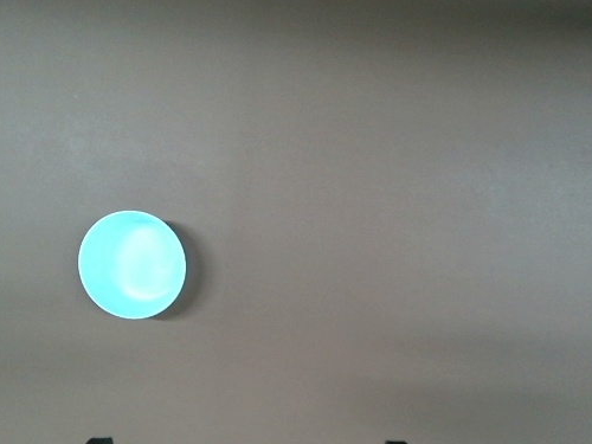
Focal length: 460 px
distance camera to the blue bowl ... 53.7 centimeters
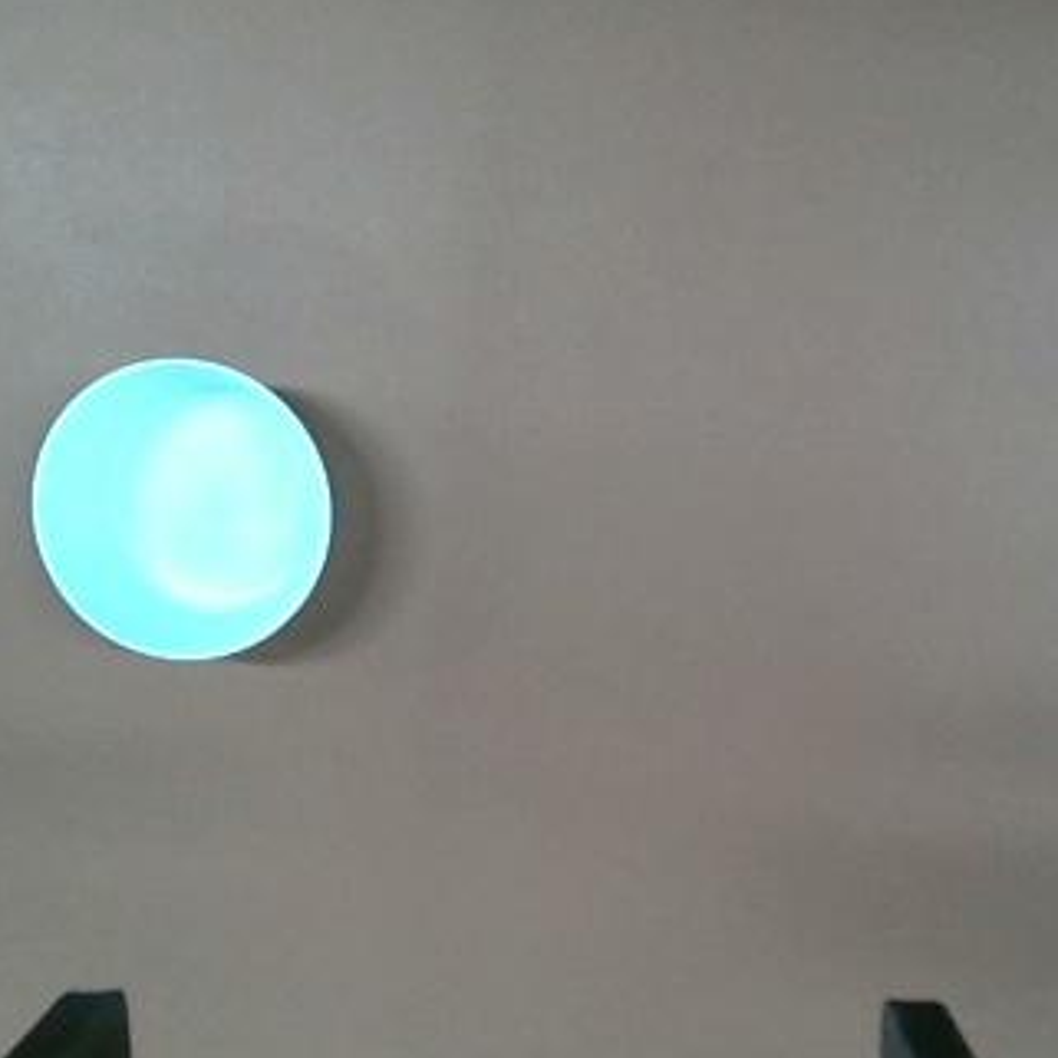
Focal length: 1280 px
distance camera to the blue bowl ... 53.7 centimeters
